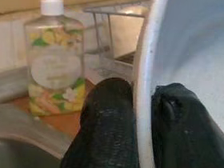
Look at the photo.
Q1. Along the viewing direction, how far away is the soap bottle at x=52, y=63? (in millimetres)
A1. 412

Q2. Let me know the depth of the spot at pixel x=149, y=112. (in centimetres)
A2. 7.4

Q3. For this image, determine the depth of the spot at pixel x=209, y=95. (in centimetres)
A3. 13.1

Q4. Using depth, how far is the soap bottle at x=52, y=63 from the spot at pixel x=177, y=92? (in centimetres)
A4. 34.5

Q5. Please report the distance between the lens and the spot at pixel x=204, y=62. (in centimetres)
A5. 12.8

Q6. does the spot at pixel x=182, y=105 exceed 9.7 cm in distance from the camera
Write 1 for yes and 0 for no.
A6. 0

